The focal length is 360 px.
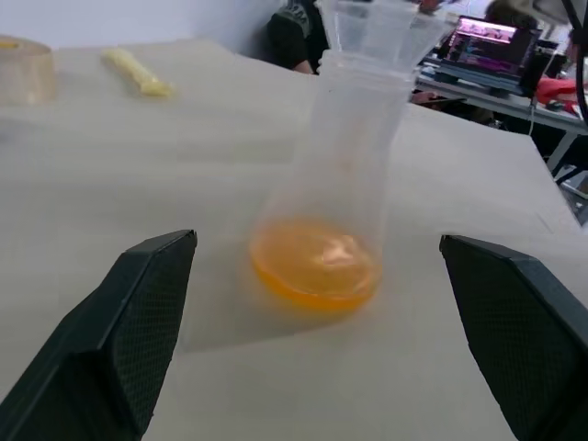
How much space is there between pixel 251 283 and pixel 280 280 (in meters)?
0.017

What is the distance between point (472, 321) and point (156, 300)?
0.237ft

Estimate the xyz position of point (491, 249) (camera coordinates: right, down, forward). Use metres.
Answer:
(0.045, 0.006, 0.080)

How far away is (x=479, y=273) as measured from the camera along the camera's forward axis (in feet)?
0.272

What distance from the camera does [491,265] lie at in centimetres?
7.8

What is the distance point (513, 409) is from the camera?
70 mm

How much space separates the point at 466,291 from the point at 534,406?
0.030 m

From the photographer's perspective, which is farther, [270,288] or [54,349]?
[270,288]

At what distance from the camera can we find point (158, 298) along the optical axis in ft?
0.239

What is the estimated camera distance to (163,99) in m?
0.460

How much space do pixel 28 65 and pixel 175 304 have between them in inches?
18.00

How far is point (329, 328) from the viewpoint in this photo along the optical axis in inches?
7.50

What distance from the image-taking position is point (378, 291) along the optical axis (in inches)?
8.83

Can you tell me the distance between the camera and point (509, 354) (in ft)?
0.233

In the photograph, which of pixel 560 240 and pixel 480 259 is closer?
pixel 480 259

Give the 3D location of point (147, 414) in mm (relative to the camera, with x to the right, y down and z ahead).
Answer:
(-28, 38, 69)

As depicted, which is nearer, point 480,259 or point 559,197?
point 480,259

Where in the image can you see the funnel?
[378,28]
